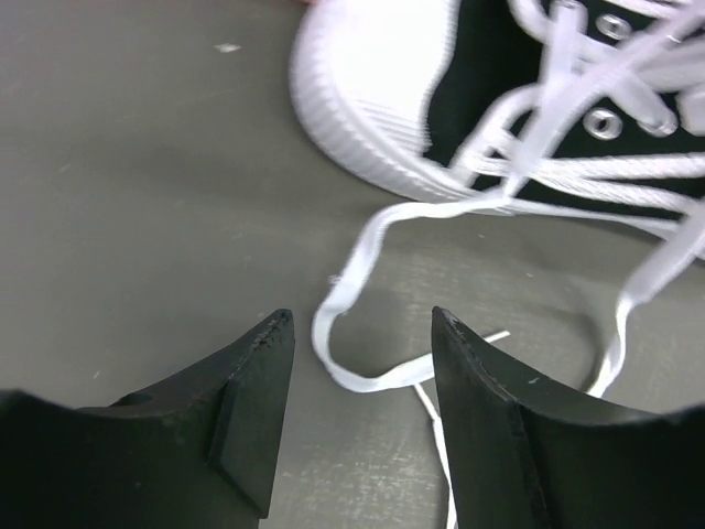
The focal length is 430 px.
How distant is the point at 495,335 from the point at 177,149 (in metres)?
0.151

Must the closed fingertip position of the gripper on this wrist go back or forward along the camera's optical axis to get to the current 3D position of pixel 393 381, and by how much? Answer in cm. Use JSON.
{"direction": "forward", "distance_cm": 2.9}

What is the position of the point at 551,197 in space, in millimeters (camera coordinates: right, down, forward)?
(65, -23, 143)

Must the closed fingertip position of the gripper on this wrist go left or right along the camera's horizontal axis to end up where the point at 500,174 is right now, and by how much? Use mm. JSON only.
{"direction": "right", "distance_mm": 45}

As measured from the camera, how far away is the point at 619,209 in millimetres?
143

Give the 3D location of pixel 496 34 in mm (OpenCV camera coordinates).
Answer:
(46, -77, 142)

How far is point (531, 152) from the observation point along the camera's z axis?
0.443ft

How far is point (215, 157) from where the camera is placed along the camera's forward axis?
0.170 m

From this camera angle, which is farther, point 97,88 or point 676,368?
point 676,368

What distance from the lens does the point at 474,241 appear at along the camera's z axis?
184mm

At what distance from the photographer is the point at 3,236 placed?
0.525 feet

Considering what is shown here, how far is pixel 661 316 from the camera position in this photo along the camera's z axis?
0.196 m

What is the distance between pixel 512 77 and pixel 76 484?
0.150 m

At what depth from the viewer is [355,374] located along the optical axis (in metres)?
0.177

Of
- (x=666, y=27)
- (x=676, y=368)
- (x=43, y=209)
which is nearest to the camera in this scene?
(x=666, y=27)

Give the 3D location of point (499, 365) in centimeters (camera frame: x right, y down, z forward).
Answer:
(3.2, 2.3, 9.8)

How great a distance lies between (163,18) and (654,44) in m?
0.174

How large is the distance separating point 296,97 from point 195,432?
0.127 meters

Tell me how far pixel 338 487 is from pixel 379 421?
3.2 centimetres

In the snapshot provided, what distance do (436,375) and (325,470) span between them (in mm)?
74

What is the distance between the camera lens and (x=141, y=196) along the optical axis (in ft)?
0.546

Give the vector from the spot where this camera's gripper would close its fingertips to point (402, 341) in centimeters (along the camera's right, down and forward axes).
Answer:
(1.8, 1.3, 3.1)

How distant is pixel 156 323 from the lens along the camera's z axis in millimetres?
167

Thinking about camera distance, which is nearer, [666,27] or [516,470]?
[516,470]

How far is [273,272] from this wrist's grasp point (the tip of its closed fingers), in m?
0.045

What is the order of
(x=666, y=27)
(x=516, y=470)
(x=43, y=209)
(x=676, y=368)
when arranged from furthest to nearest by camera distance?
(x=676, y=368), (x=43, y=209), (x=666, y=27), (x=516, y=470)

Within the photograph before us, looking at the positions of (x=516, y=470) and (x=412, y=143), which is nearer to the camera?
(x=516, y=470)
